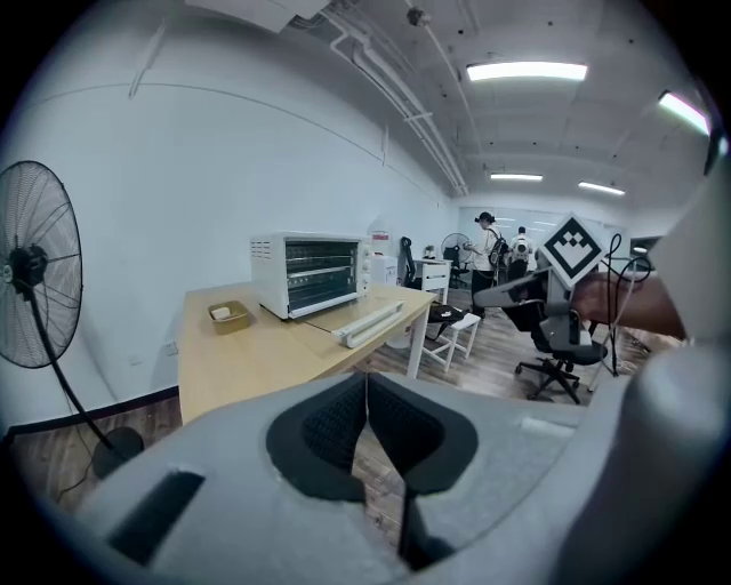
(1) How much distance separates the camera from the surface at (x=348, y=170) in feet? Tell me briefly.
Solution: Looks like 5.4 feet.
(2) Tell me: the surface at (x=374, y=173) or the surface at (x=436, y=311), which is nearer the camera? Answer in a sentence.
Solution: The surface at (x=436, y=311) is in front.
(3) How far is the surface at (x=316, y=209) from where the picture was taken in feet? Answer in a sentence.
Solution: Its depth is about 4.8 feet.
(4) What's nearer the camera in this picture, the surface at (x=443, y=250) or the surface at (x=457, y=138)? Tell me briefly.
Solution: Should be the surface at (x=457, y=138).
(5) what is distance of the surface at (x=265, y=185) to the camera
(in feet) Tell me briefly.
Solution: Approximately 3.5 feet.
